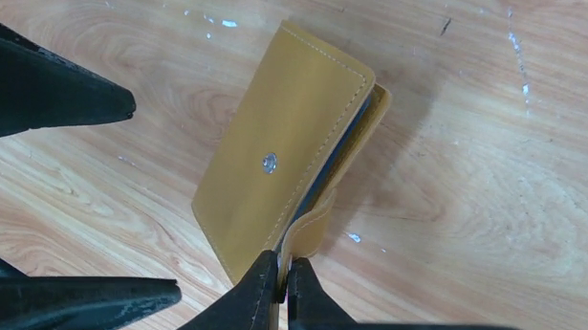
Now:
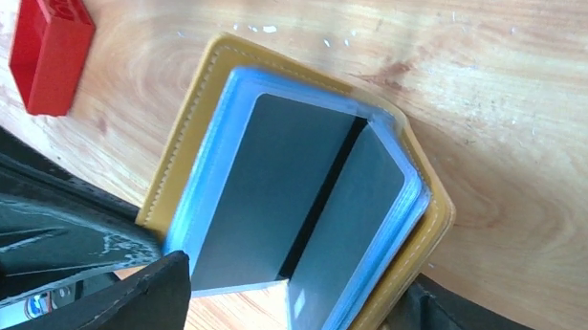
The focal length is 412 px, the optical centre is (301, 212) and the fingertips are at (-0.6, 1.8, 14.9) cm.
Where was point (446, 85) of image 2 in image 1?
[406, 107]
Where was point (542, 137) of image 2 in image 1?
[475, 156]
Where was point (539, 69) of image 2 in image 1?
[476, 105]
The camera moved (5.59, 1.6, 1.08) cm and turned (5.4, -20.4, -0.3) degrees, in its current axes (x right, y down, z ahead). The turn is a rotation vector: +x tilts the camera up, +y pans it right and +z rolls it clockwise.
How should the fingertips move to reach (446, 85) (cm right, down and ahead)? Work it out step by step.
Match in image 1: (406, 107)
Lens distortion: small
Corrected for the turn = (406, 107) rotated by (-5.4, 20.4, 0.3) degrees = (582, 134)
Disparity in x = 582 - 446 = 136 px
Pixels from centre = 582 - 301 = 281 px
Depth = (focal length × move right - pixels from centre × move ahead) / disparity = (412 × 5.59 - 281 × 1.08) / 136 = (2303.08 - 303.48) / 136 = 1999.6 / 136 = 14.7 cm
Right of the camera = (x - centre x) × depth / focal length = (446 - 301) × 14.7 / 412 = 5.2 cm
Down from the camera = (y - centre y) × depth / focal length = (85 - 212) × 14.7 / 412 = -4.5 cm
Offset = (right, down, depth) - fingertips = (5.2, -4.5, 14.7) - (-0.6, 1.8, 14.9) = (5.8, -6.3, -0.2) cm
Between the fingers? no
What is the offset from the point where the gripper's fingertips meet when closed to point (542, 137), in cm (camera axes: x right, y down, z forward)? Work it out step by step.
Match in image 1: (475, 156)
Lens distortion: small
Corrected for the turn = (475, 156) rotated by (-5.4, 20.4, 0.3) degrees = (686, 188)
Disparity in x = 686 - 542 = 144 px
Pixels from centre = 686 - 301 = 385 px
Depth = (focal length × move right - pixels from centre × move ahead) / disparity = (412 × 5.59 - 385 × 1.08) / 144 = (2303.08 - 415.8) / 144 = 1887.28 / 144 = 13.1 cm
Right of the camera = (x - centre x) × depth / focal length = (542 - 301) × 13.1 / 412 = 7.7 cm
Down from the camera = (y - centre y) × depth / focal length = (137 - 212) × 13.1 / 412 = -2.4 cm
Offset = (right, down, depth) - fingertips = (7.7, -2.4, 13.1) - (-0.6, 1.8, 14.9) = (8.3, -4.2, -1.8) cm
Between the fingers? no
